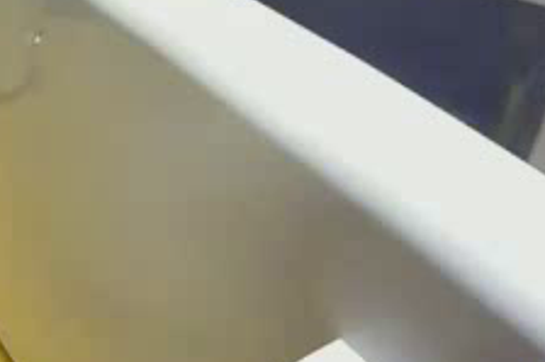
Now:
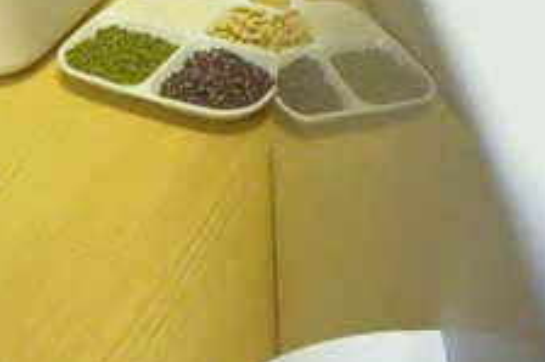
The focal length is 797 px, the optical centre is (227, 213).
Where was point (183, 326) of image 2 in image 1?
out of view
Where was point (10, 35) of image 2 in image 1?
out of view
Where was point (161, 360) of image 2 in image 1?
out of view
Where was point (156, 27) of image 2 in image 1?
out of view
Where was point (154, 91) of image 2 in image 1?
out of view
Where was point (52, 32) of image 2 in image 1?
out of view
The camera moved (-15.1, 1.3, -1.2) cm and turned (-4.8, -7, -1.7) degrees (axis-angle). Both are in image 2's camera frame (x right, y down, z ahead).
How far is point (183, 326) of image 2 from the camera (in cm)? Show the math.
In image 1: out of view, so can't triangulate
Depth ≈ 37.9 cm
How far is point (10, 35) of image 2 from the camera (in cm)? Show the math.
In image 1: out of view, so can't triangulate
Depth ≈ 51.8 cm
